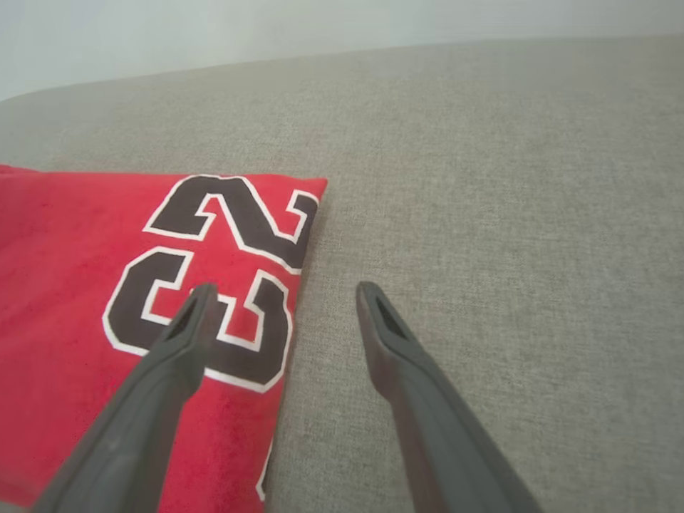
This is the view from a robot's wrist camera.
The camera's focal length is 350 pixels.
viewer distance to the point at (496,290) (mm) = 151
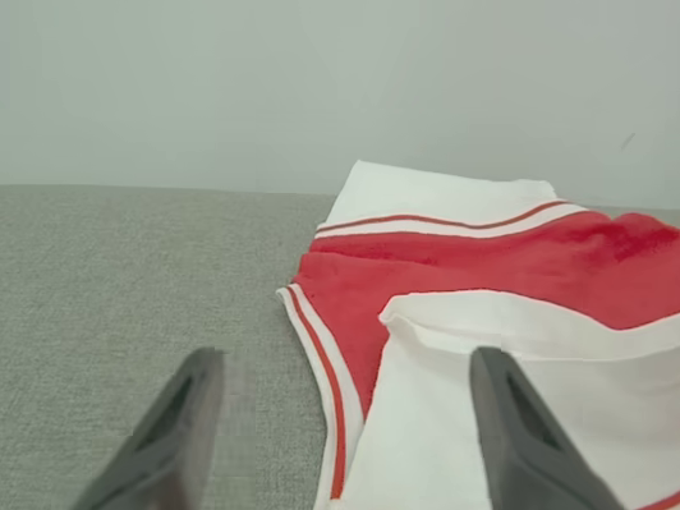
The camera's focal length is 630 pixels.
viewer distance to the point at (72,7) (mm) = 507
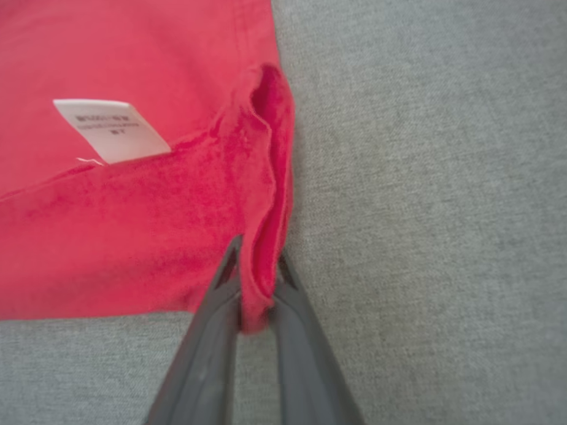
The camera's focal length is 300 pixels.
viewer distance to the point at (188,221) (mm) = 111
